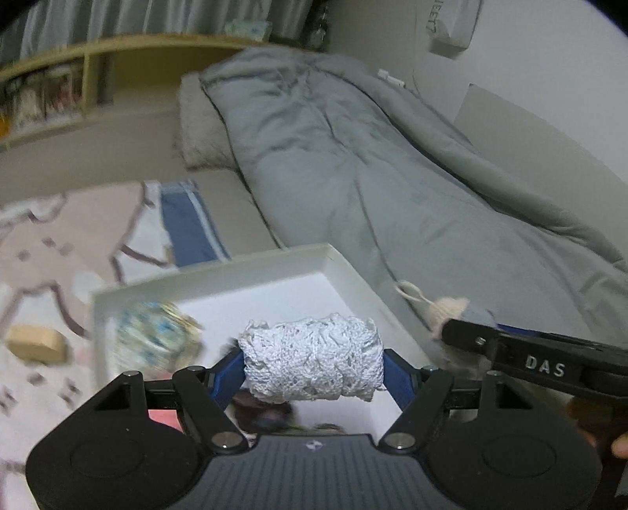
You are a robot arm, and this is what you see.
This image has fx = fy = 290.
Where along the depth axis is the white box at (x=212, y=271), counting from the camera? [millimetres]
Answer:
323
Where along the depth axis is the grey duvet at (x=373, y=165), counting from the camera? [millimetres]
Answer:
463
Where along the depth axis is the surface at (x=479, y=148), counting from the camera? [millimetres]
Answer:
653
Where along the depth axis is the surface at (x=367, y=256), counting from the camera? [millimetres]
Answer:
378
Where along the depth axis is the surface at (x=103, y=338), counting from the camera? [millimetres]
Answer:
244
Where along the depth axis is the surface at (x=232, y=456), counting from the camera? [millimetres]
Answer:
54
